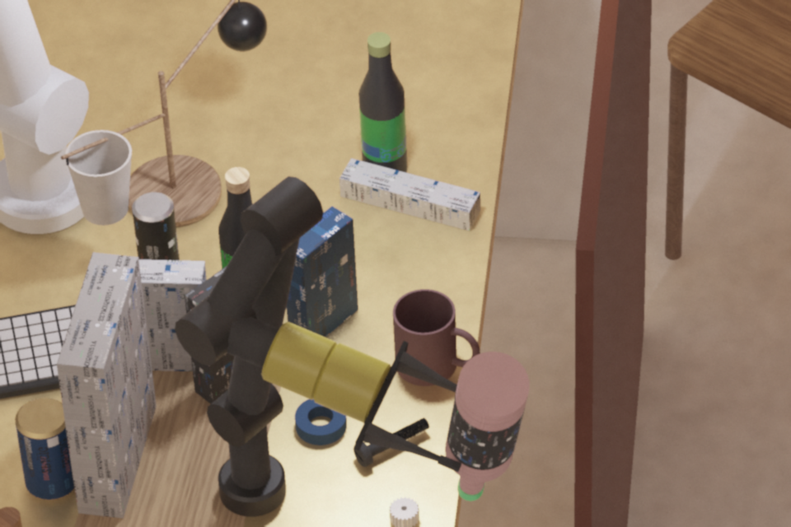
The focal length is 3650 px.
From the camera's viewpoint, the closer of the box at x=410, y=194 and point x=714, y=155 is the box at x=410, y=194.
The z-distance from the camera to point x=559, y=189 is 5.93m.
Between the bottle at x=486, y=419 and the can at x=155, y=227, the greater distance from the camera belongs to the can.
